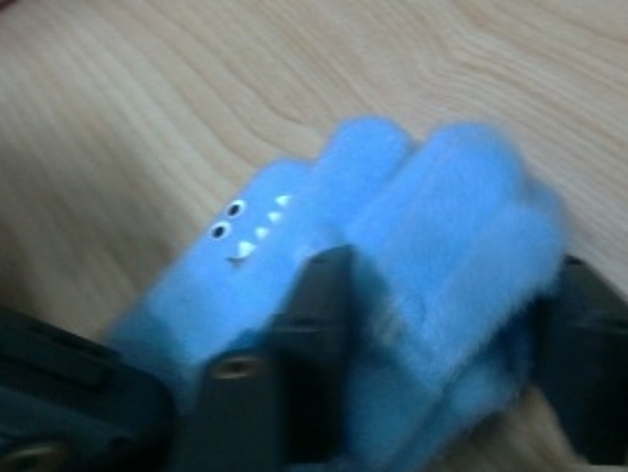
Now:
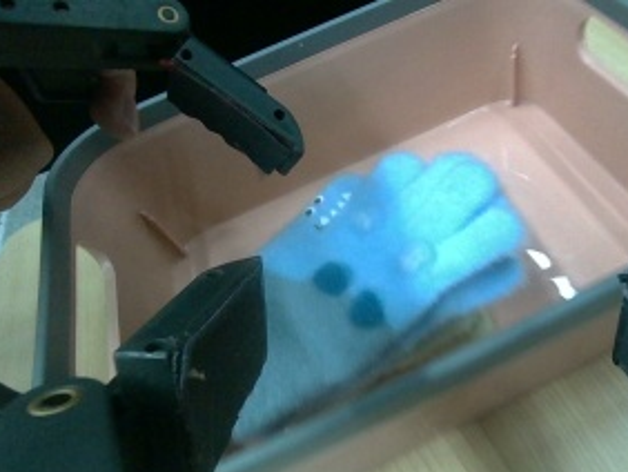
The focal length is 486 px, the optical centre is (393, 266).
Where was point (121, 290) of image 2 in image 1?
out of view
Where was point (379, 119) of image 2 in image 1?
out of view
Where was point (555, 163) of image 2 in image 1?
out of view
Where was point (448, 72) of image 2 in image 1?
out of view
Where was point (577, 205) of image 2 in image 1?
out of view
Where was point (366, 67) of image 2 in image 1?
out of view
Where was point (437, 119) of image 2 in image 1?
out of view
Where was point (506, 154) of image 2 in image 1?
out of view
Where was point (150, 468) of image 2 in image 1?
on the gripper
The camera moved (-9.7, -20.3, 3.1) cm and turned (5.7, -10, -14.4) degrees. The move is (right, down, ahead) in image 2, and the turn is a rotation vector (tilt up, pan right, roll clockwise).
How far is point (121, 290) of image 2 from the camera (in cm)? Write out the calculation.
In image 1: out of view, so can't triangulate
Depth by eye ≈ 23.4 cm
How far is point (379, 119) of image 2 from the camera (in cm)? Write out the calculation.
In image 1: out of view, so can't triangulate
Depth by eye ≈ 28.8 cm
